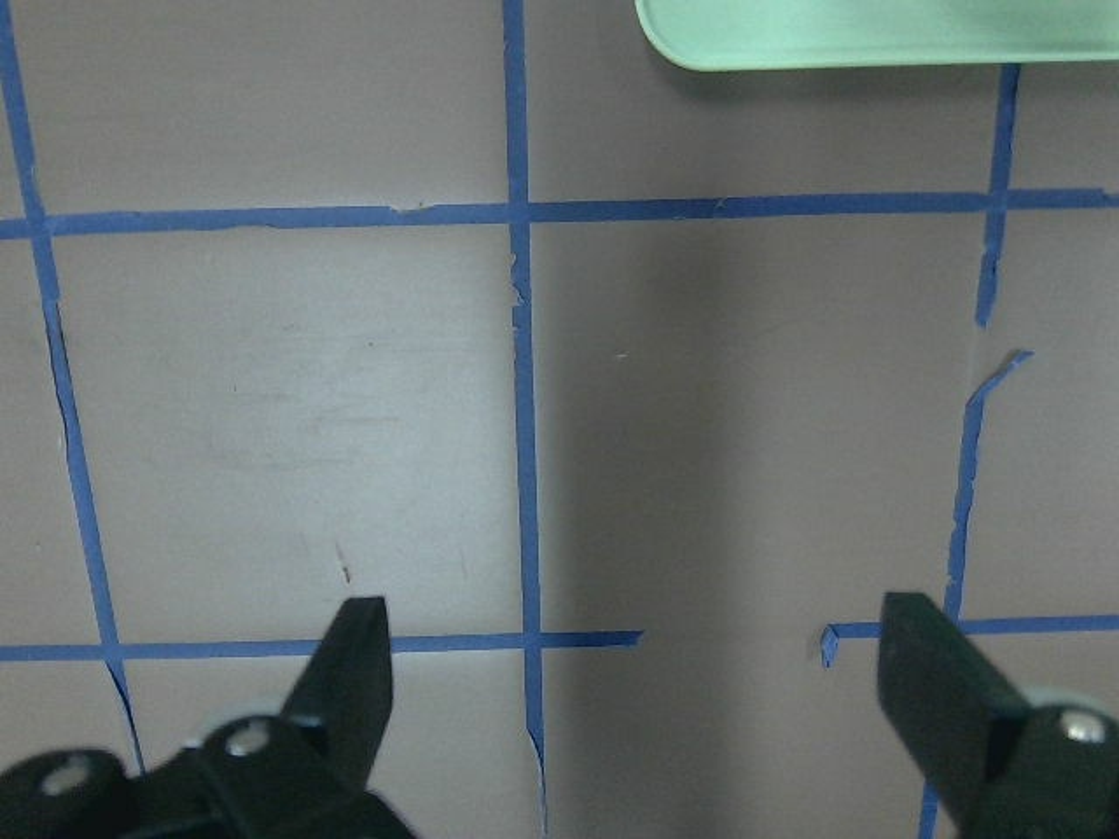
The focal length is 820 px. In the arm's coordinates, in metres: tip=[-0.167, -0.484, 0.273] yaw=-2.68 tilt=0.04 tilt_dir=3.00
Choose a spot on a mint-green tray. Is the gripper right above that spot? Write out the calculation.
Mint-green tray: at (696, 34)
Spot straight below the gripper: (589, 370)
Gap right in the image ≈ 0.052 m
Gap up in the image ≈ 0.162 m
Image right, in the arm's axes = (cos(yaw), sin(yaw)) = (cos(-2.68), sin(-2.68)) = (-0.895, -0.445)
Image up, in the arm's axes = (-sin(yaw), cos(yaw)) = (0.445, -0.895)
Move = gap right × image right + gap up × image up = 0.052 × (-0.895, -0.445) + 0.162 × (0.445, -0.895) = (0.026, -0.168) m
Target = tip + move = (-0.167, -0.484) + (0.026, -0.168) = (-0.141, -0.652) m
Length of the move = √(0.026² + (-0.168)²) = 0.170 m
Lined up (within 0.02 m)? 0.170 ≥ 0.02, so no
